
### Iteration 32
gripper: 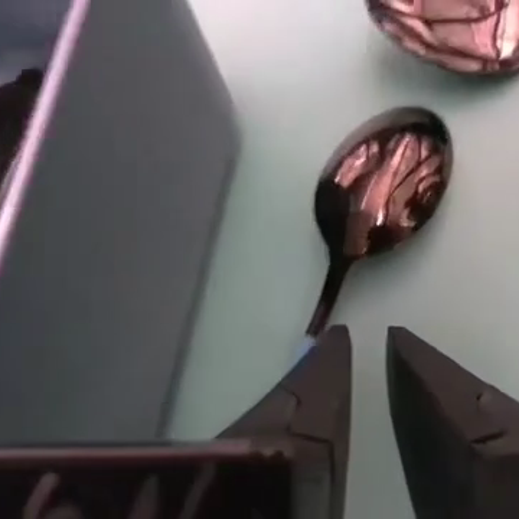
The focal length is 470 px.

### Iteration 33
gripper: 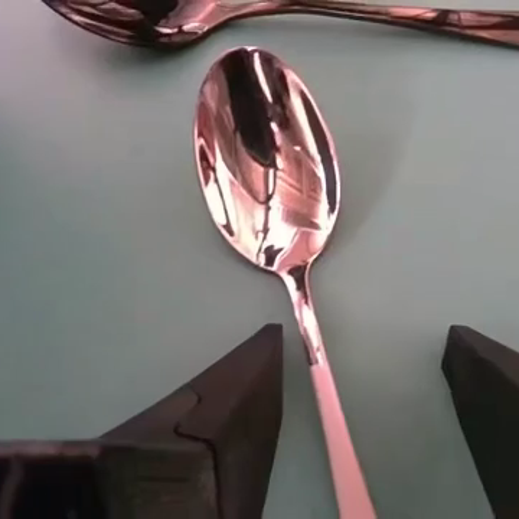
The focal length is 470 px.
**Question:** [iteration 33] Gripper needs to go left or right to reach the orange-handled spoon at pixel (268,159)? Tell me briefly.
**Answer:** Confirmed: left.


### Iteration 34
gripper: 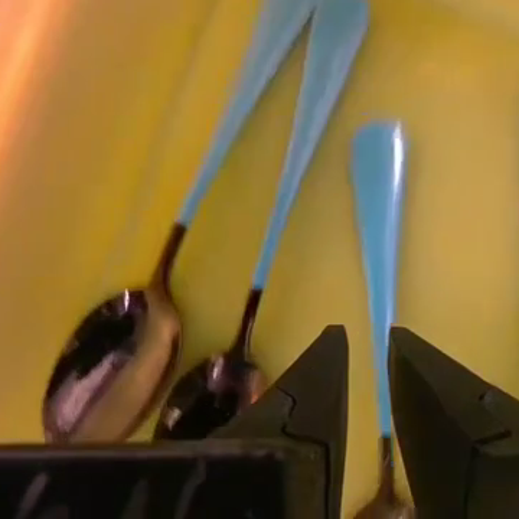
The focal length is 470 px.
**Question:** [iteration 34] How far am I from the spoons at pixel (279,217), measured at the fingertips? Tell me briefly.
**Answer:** I'd put it at 6 centimeters.

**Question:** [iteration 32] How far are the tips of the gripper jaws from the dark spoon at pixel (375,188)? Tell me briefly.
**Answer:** 4 centimeters in a straight line.

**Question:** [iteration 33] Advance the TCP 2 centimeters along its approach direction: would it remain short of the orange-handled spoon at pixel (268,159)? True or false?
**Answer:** false

